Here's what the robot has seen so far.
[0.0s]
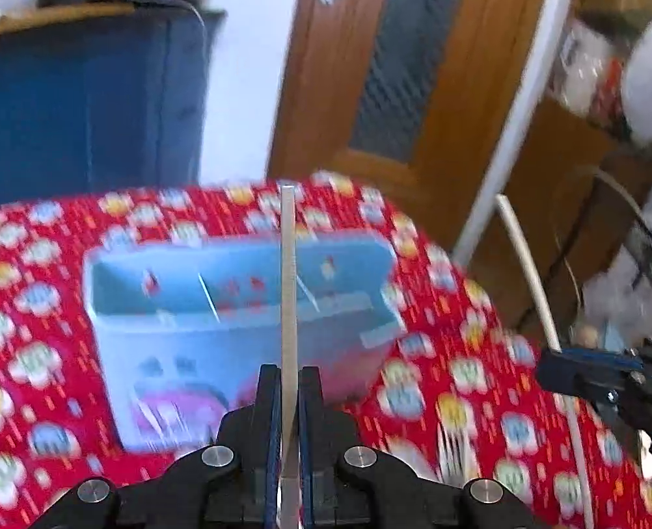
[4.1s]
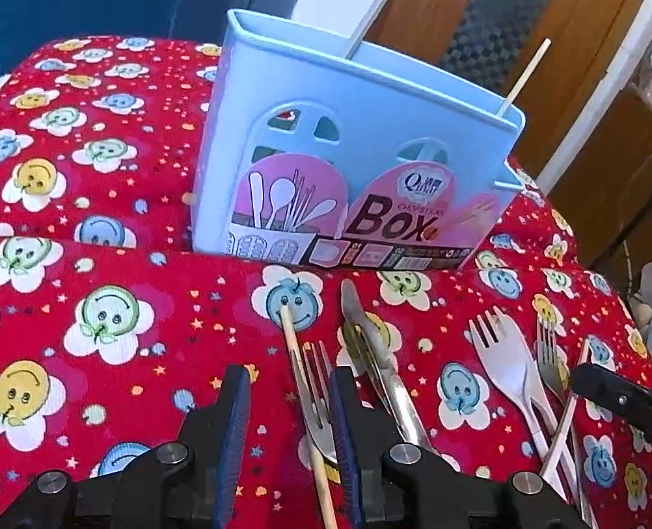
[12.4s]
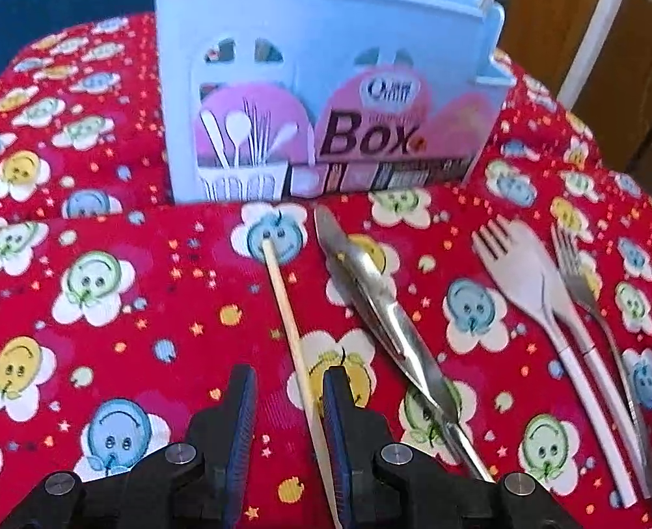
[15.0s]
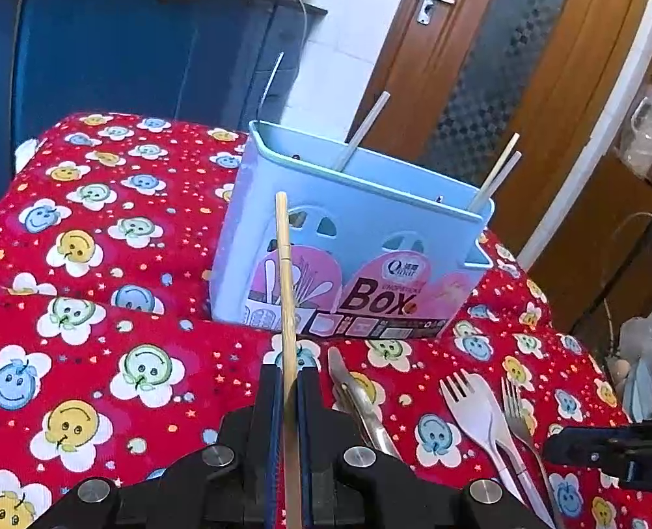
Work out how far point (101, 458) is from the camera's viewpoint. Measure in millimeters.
144 millimeters.
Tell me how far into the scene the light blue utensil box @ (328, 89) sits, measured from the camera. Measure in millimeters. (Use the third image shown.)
160 millimeters.
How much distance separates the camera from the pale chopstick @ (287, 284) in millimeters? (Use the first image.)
136 millimeters.
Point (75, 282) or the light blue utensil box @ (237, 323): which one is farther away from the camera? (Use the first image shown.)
Point (75, 282).
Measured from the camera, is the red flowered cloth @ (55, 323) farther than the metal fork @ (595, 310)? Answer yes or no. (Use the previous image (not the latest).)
No.
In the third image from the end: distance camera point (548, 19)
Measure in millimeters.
1068 millimeters.
